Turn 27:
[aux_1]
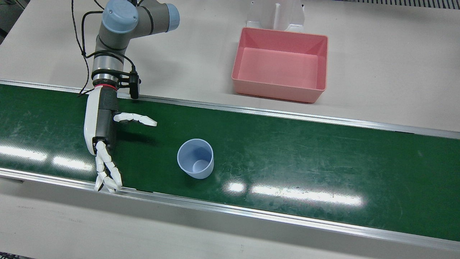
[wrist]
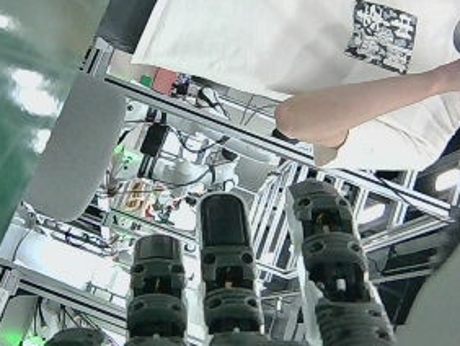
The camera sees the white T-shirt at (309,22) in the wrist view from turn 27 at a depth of 1.27 meters.
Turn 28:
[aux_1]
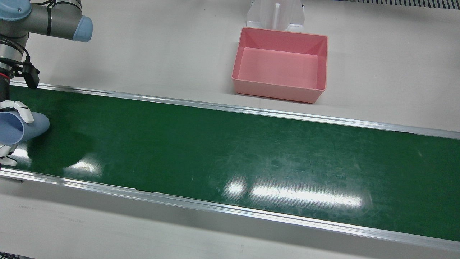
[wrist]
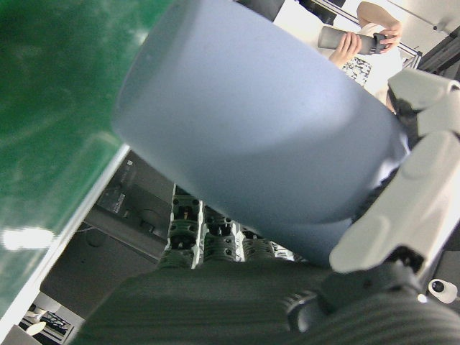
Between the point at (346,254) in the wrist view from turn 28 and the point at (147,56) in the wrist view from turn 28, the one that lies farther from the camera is the point at (147,56) in the wrist view from turn 28.
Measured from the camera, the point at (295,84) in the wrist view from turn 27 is 1.32 meters away.
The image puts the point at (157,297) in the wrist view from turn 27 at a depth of 0.21 meters.
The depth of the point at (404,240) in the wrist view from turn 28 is 0.07 meters.
